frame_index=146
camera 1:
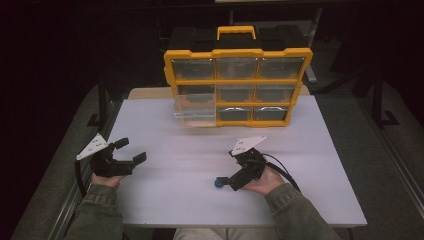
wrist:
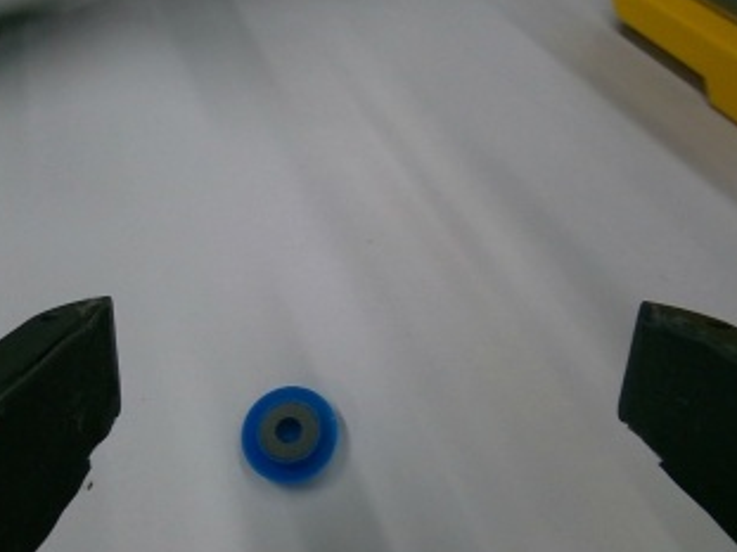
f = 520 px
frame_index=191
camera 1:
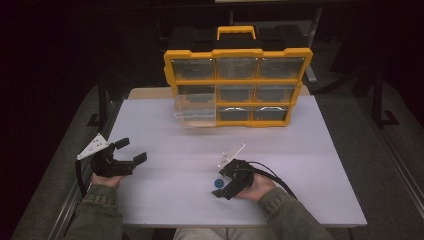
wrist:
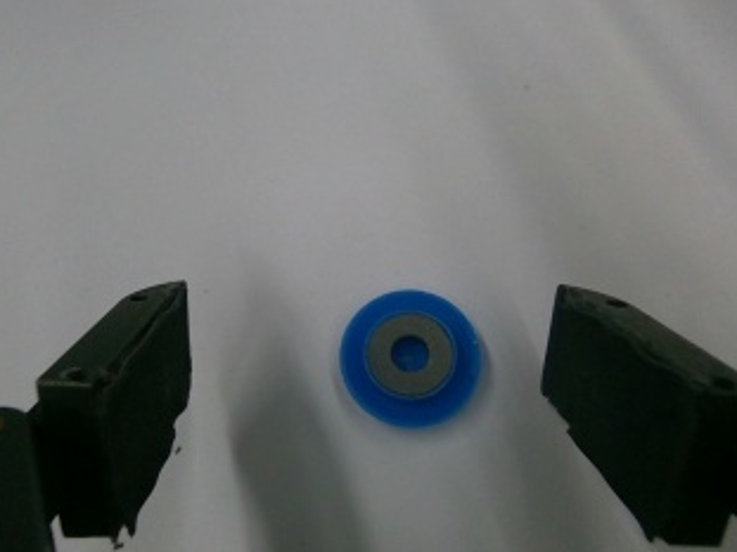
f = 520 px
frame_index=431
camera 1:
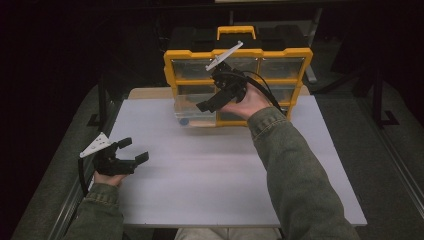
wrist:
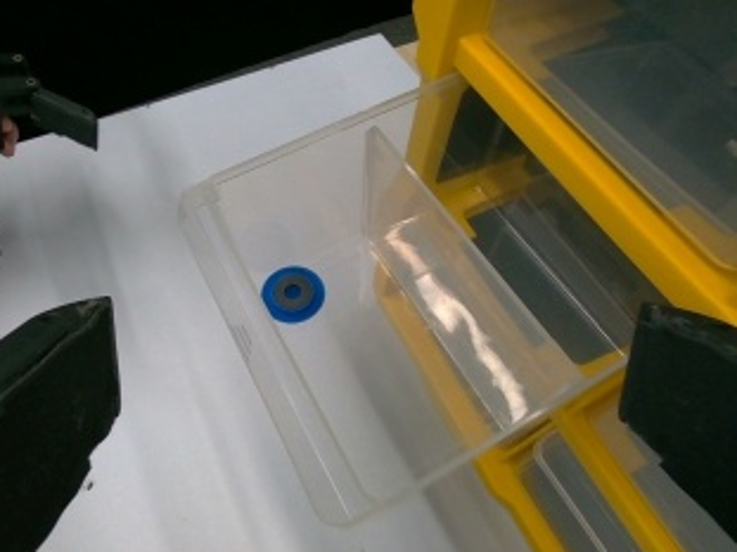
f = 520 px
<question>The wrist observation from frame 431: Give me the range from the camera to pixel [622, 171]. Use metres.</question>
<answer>About 0.158 m</answer>
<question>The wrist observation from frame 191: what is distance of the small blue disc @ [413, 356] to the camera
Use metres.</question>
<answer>About 0.114 m</answer>
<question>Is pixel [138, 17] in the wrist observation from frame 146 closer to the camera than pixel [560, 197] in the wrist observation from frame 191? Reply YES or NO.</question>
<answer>NO</answer>
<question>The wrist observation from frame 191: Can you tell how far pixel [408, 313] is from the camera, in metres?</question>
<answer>About 0.115 m</answer>
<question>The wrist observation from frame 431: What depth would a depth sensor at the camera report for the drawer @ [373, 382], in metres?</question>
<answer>About 0.314 m</answer>
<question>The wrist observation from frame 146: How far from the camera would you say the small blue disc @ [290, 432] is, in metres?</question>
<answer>About 0.157 m</answer>
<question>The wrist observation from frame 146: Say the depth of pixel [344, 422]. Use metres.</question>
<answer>About 0.161 m</answer>
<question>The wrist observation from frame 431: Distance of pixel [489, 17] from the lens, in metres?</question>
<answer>About 0.184 m</answer>
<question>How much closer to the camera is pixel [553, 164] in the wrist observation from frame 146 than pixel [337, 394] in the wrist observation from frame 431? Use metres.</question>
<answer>0.086 m</answer>
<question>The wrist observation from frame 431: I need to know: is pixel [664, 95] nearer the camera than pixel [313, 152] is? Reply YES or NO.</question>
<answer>YES</answer>
